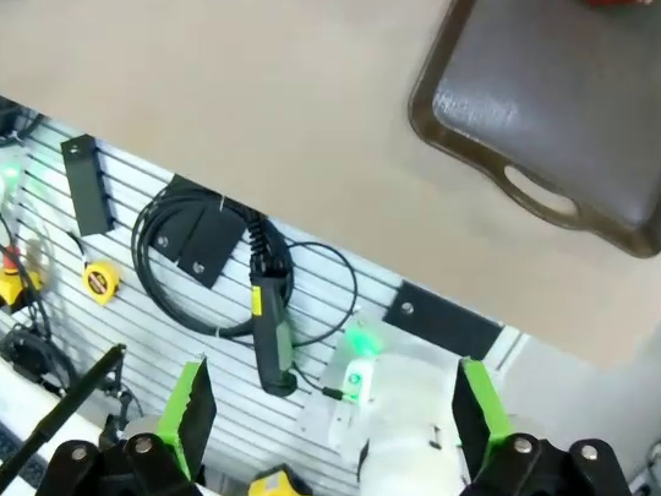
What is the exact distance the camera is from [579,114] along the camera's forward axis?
34.5cm

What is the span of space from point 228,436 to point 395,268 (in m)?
0.459

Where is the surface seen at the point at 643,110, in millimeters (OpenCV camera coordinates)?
(296, -129, 332)

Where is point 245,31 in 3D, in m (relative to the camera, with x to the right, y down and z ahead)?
(-0.078, -0.200, 0.371)

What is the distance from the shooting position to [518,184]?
0.374 metres

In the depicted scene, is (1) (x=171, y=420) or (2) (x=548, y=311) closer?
(1) (x=171, y=420)

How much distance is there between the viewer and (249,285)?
23.66 inches

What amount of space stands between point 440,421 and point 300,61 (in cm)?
41.4

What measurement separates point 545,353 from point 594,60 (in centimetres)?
130.2

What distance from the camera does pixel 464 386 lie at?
0.121m

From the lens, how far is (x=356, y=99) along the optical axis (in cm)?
37.7

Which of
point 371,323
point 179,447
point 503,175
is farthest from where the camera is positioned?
point 371,323

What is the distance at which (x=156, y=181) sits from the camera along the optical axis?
1.902 ft

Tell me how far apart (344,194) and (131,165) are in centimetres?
35.2

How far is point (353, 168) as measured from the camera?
395 mm

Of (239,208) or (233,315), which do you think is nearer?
(239,208)

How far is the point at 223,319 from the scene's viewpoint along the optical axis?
620mm

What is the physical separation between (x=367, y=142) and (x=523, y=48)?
6.53 inches

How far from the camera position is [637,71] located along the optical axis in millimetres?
323

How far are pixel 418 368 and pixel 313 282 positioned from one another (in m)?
0.180

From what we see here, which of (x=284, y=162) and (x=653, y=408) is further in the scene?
(x=653, y=408)

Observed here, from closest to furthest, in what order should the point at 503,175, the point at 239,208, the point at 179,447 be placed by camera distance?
1. the point at 179,447
2. the point at 503,175
3. the point at 239,208

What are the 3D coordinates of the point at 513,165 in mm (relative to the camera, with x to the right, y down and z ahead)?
(164, -73, 371)
